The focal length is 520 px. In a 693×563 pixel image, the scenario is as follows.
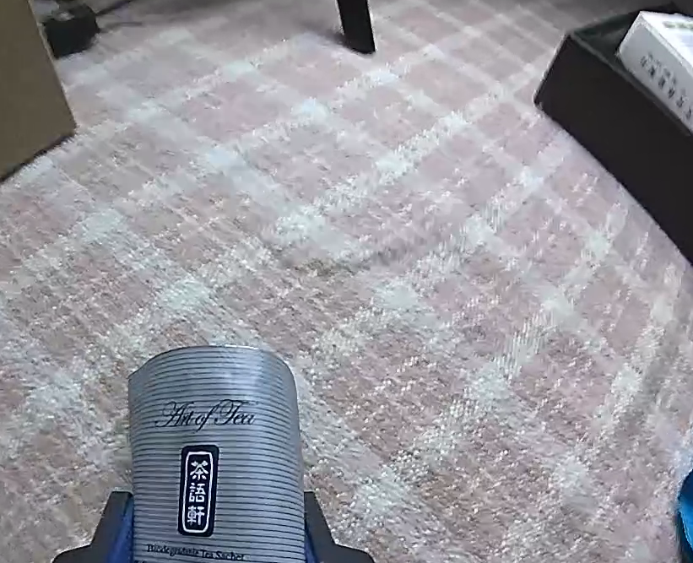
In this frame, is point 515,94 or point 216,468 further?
point 515,94

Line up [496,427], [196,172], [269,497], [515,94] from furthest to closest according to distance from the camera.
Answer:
[515,94], [196,172], [496,427], [269,497]

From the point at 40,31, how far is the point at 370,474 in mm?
181

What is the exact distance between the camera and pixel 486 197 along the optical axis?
208mm

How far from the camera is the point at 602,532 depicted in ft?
0.481

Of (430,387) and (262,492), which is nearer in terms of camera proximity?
(262,492)

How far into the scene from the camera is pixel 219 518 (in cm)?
8.9

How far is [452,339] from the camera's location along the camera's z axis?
16.8cm

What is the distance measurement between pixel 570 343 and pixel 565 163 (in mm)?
101

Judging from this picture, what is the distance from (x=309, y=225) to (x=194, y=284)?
0.045 metres

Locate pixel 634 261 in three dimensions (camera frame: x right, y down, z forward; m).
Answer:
(0.135, -0.015, 0.215)

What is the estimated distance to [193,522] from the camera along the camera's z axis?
89mm

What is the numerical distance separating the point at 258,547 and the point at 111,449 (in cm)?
6.1

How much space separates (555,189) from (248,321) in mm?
155

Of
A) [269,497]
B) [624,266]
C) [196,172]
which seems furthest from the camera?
[624,266]

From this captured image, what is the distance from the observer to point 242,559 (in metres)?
0.085

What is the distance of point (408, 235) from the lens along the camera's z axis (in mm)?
186

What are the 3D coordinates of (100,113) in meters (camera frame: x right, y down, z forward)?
(-0.096, -0.073, 0.189)

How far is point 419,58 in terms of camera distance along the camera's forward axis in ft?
0.834

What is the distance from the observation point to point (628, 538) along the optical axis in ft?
0.485

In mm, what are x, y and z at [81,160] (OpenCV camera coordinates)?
(-96, -49, 174)

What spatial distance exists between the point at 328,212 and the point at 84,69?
0.133 m

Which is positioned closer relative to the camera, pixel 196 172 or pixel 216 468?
pixel 216 468
